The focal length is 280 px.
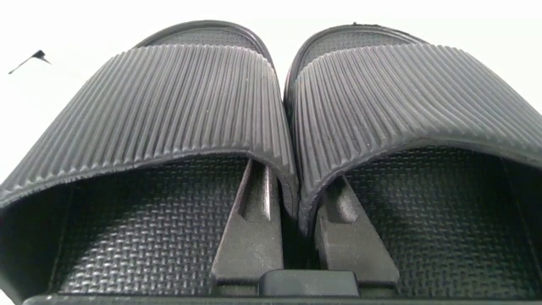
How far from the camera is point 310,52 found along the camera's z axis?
0.445 ft

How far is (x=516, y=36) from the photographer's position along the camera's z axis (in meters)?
0.338

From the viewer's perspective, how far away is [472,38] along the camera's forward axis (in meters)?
0.344

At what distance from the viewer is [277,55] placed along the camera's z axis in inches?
14.43

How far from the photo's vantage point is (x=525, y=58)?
1.048 ft
